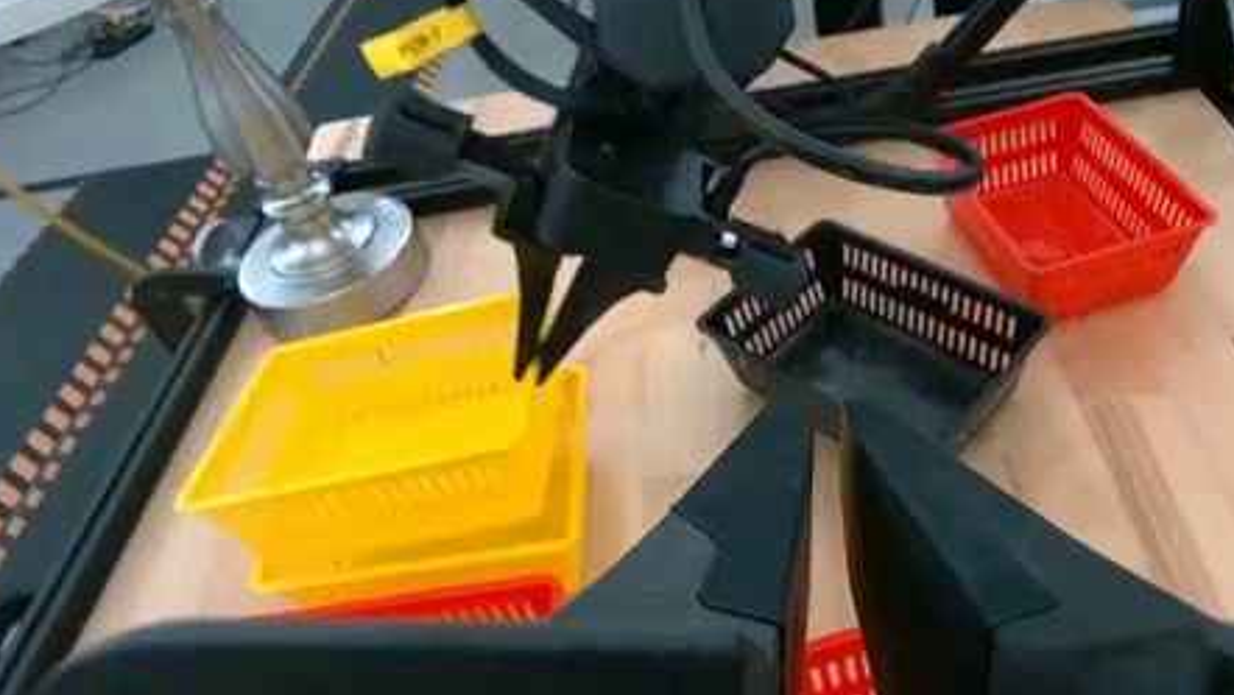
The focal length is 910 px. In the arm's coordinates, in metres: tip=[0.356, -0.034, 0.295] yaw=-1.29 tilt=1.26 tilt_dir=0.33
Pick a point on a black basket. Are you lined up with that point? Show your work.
Black basket: pixel (894, 336)
Spot straight below the gripper: below the picture
Offset right in the picture ~ 0.038 m
Offset up in the picture ~ 0.328 m
Picture right, in the arm's axes = (cos(yaw), sin(yaw)) = (cos(-1.29), sin(-1.29)) = (0.277, -0.961)
Picture up, in the arm's axes = (-sin(yaw), cos(yaw)) = (0.961, 0.277)
Move = offset right * picture right + offset up * picture up = 0.038 * (0.277, -0.961) + 0.328 * (0.961, 0.277) = (0.326, 0.054) m
Target = tip + move = (0.356, -0.034) + (0.326, 0.054) = (0.682, 0.020) m
Distance to move = sqrt(0.326**2 + 0.054**2) = 0.330 m
Lined up (within 0.02 m)? 0.330 >= 0.02, so no
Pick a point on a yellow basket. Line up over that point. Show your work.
Yellow basket: pixel (350, 394)
Spot straight below the gripper: below the picture
Offset right in the picture ~ -0.256 m
Offset up in the picture ~ 0.271 m
Picture right, in the arm's axes = (cos(yaw), sin(yaw)) = (cos(-1.29), sin(-1.29)) = (0.277, -0.961)
Picture up, in the arm's axes = (-sin(yaw), cos(yaw)) = (0.961, 0.277)
Move = offset right * picture right + offset up * picture up = -0.256 * (0.277, -0.961) + 0.271 * (0.961, 0.277) = (0.190, 0.321) m
Target = tip + move = (0.356, -0.034) + (0.190, 0.321) = (0.546, 0.287) m
Distance to move = sqrt(0.190**2 + 0.321**2) = 0.373 m
Lined up to begin with (within 0.02 m)? 0.373 >= 0.02, so no
